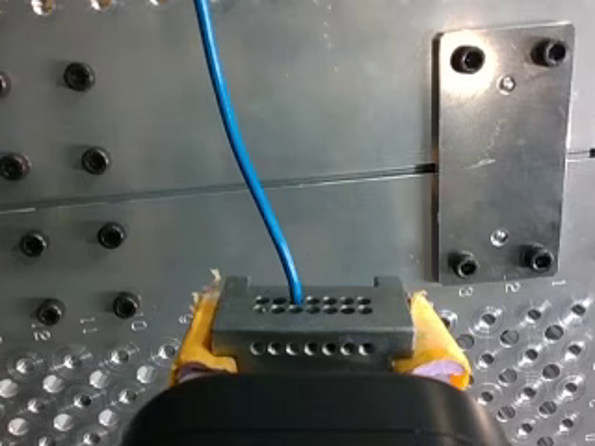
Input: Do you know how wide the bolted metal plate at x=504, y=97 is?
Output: 5 centimetres
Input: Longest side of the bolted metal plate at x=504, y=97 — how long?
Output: 10 centimetres
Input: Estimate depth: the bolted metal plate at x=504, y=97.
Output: 21 centimetres
